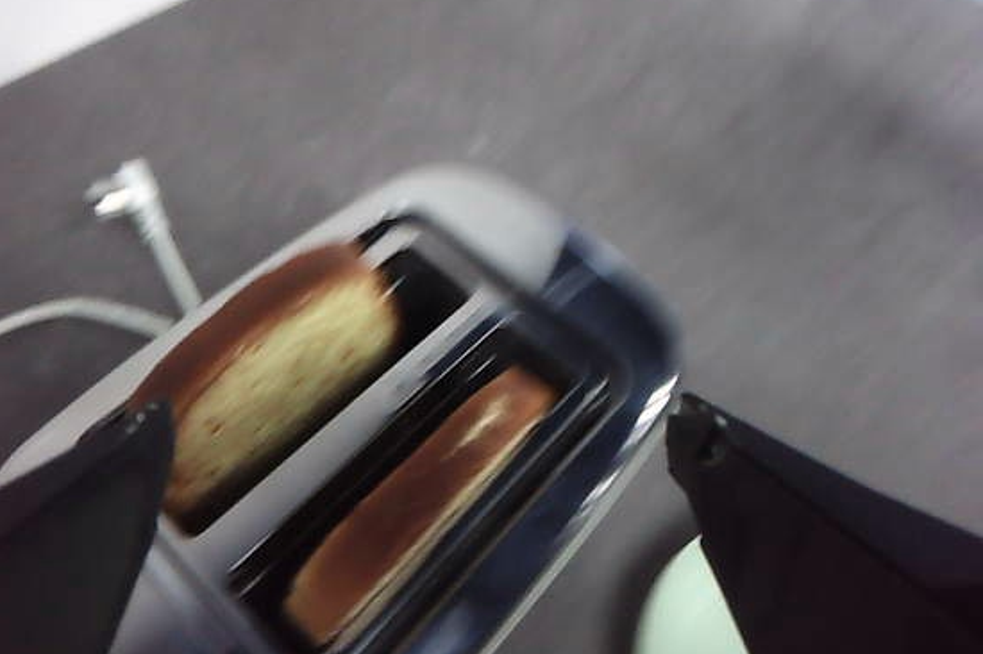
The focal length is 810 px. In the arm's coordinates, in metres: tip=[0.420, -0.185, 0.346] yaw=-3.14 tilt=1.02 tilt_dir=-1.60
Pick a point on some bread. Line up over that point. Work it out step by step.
Bread: pixel (394, 528)
Going straight down, the gripper lands at: (404, 645)
Gap right in the picture ~ -0.004 m
Gap up in the picture ~ 0.029 m
Picture right, in the arm's axes = (cos(yaw), sin(yaw)) = (cos(-3.14), sin(-3.14)) = (-1.000, -0.002)
Picture up, in the arm's axes = (-sin(yaw), cos(yaw)) = (0.002, -1.000)
Move = gap right * picture right + gap up * picture up = -0.004 * (-1.000, -0.002) + 0.029 * (0.002, -1.000) = (0.004, -0.029) m
Target = tip + move = (0.420, -0.185) + (0.004, -0.029) = (0.424, -0.214) m
Length of the move = sqrt(0.004**2 + (-0.029)**2) = 0.029 m
Lined up to begin with (within 0.02 m)? 0.029 >= 0.02, so no
